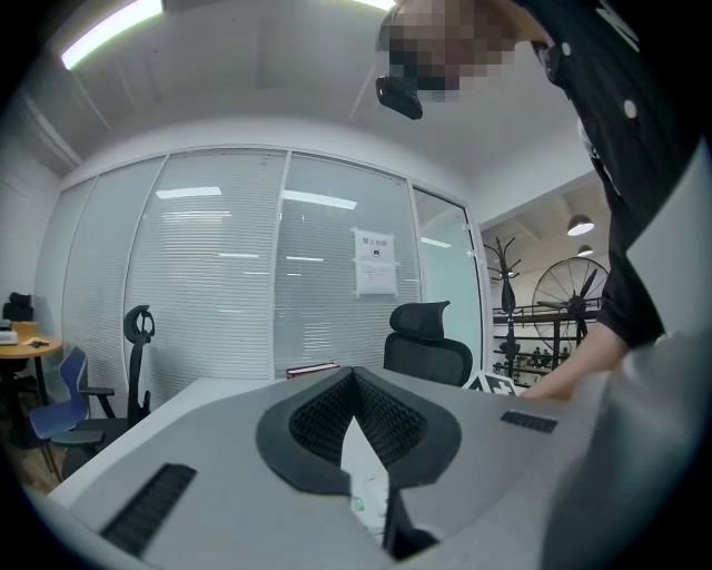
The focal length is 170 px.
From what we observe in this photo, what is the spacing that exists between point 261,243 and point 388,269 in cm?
87.7

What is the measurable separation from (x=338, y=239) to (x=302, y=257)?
28.0 cm

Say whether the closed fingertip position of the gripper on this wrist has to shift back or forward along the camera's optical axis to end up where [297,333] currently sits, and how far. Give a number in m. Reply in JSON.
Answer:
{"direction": "forward", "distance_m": 0.831}

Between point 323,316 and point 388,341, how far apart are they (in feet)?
1.366

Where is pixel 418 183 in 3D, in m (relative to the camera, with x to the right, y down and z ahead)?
(0.665, -1.048, 1.513)

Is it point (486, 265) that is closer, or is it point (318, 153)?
point (318, 153)

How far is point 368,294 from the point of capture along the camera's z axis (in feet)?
3.706

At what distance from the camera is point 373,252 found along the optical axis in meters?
1.186

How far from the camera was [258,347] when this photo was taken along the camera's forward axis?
33.54 inches

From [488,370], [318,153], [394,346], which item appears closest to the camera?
[394,346]

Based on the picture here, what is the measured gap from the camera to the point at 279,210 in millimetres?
1009

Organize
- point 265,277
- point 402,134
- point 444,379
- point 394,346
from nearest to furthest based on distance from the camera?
point 444,379
point 394,346
point 265,277
point 402,134

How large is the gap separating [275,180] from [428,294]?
1.502m

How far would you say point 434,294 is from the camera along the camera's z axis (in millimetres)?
1389

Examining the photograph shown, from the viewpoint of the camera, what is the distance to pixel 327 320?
1.011 metres

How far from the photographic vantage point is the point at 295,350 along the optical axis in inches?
36.22

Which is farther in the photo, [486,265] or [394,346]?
[486,265]

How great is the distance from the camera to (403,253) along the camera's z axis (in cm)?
128.9

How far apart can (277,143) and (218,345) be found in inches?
61.76

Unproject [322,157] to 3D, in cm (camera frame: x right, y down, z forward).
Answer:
(-27.0, -106.1, 118.8)

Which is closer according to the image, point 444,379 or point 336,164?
point 444,379

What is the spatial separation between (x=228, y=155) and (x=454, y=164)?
2697mm

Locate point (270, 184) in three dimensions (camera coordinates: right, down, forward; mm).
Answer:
(-596, -717, 1019)

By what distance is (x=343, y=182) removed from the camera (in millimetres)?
1217

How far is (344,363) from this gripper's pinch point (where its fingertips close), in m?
0.995

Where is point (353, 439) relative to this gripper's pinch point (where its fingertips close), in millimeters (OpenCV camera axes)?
(-12, 418, 292)

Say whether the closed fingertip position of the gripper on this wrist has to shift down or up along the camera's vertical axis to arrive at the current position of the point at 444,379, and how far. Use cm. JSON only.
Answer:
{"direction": "down", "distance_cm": 27.4}
